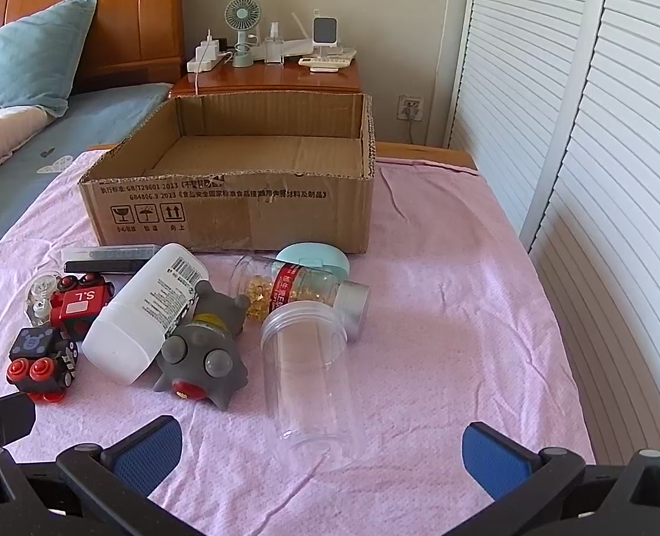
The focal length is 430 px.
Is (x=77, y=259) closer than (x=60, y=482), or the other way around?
(x=60, y=482)

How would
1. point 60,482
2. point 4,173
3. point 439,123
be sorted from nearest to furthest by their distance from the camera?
point 60,482 < point 4,173 < point 439,123

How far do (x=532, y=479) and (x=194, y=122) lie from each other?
0.567m

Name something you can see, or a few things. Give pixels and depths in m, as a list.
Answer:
- grey rubber toy (202, 357): 0.246 m

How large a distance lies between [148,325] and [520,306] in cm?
27.8

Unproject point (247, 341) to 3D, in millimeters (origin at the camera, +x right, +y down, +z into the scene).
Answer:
(-58, 51, 298)

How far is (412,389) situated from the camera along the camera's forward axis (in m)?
0.273

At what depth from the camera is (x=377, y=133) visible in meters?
1.467

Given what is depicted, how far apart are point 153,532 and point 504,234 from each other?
1.399 feet

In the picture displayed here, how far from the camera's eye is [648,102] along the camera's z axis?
1.304 ft

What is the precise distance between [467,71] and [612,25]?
0.792 m

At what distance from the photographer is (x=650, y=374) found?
0.390 metres

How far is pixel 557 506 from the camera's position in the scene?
6.5cm

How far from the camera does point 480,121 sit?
1.095 m

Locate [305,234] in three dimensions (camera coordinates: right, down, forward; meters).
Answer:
(-0.020, -0.028, 0.360)

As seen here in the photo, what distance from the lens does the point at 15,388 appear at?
253mm

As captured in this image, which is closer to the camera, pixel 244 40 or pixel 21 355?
pixel 21 355

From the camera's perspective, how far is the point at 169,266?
0.270 meters
